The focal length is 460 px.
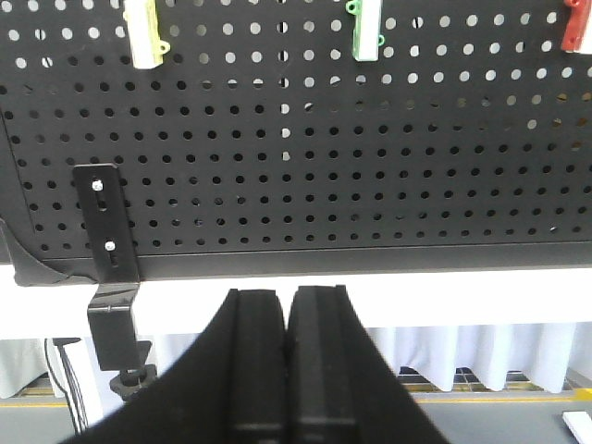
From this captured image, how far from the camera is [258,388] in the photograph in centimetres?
7.6

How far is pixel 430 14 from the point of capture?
0.266m

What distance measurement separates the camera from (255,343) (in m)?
0.088

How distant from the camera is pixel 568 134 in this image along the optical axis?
29.8 cm

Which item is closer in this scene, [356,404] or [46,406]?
[356,404]

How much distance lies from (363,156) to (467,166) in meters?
0.070

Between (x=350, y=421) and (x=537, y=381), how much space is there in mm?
1504

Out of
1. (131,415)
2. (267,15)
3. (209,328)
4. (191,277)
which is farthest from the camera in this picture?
(191,277)

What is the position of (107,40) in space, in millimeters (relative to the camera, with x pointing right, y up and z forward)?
(-105, 96, 272)

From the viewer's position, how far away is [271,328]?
0.093 meters

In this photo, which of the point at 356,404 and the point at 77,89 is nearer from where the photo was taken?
the point at 356,404

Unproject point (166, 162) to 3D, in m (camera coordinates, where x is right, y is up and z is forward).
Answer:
(-0.078, 0.027, 0.303)

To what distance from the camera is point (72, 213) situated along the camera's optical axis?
31.7cm

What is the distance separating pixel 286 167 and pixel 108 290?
15.6cm

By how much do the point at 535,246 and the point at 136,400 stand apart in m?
0.332

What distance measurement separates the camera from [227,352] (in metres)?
0.084

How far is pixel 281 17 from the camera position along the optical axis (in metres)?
0.267

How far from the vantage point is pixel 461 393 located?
1288 millimetres

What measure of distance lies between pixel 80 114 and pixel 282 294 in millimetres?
182

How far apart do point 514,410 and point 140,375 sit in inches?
48.59

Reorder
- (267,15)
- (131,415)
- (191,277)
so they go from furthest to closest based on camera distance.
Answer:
(191,277)
(267,15)
(131,415)

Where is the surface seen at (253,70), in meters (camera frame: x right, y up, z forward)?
(-0.019, 0.080, 0.279)

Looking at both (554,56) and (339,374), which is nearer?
(339,374)
